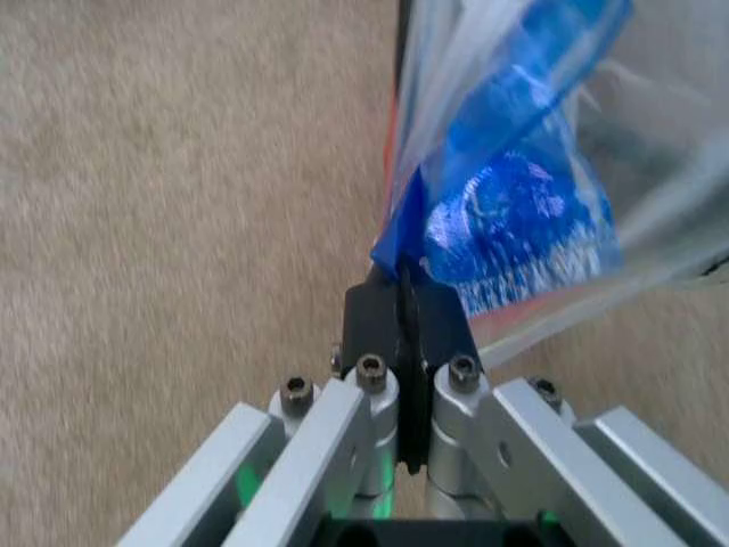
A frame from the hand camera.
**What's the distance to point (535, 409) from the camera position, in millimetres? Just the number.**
71

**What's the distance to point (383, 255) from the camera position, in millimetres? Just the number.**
127

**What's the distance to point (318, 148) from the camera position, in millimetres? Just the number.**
413

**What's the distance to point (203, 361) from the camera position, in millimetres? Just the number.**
343

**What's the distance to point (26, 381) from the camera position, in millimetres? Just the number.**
327

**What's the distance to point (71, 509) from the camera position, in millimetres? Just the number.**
304

